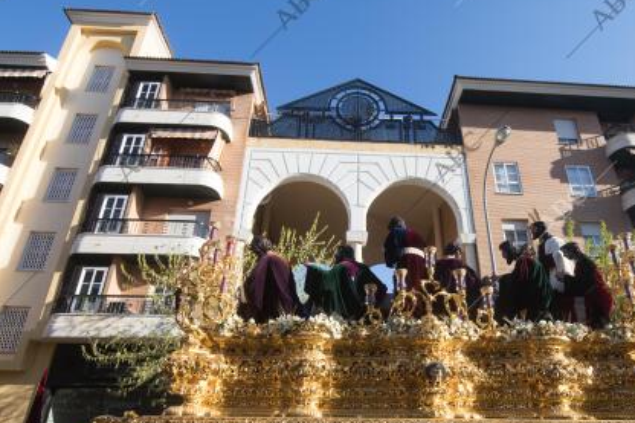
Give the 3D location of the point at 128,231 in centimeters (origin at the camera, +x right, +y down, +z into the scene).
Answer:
(-708, 82, 1796)

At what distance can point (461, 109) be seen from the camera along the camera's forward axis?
2055 cm

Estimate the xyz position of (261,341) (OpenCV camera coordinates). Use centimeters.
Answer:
(-47, 114, 387)

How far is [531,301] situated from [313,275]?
7.89ft

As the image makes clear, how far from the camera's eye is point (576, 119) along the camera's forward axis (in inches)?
803

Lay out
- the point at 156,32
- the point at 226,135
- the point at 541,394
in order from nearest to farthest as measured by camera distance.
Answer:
the point at 541,394 < the point at 226,135 < the point at 156,32

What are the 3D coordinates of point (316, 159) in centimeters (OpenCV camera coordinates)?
(5, -204, 1805)

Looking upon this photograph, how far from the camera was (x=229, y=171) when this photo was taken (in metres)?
19.0

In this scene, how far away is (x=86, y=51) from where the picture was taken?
23633 millimetres

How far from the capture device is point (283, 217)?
833 inches

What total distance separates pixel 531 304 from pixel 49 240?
18648mm

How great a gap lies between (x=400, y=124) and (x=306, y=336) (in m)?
17.0

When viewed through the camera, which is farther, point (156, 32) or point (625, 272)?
point (156, 32)

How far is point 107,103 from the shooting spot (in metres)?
21.7

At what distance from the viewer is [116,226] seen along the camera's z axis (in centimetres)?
1811

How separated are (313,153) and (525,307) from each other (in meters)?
14.3

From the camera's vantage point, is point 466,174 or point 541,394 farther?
point 466,174

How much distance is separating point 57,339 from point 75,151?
834 centimetres

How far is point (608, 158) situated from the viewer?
63.5ft

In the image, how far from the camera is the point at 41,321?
16375mm

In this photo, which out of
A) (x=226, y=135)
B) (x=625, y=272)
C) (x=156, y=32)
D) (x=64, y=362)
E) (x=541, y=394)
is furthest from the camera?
(x=156, y=32)

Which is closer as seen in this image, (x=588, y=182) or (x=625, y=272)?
(x=625, y=272)

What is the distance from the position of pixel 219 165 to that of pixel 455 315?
16155 mm
